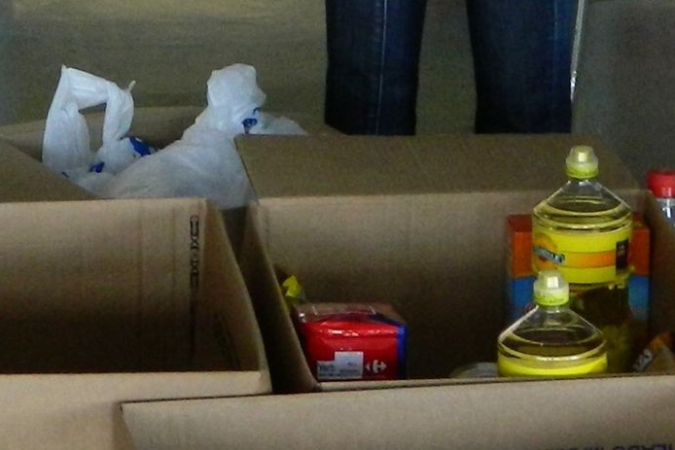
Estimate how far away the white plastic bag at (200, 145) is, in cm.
457.5
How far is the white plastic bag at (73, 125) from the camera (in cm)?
478.0
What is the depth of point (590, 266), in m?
3.451
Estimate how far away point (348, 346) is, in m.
3.337
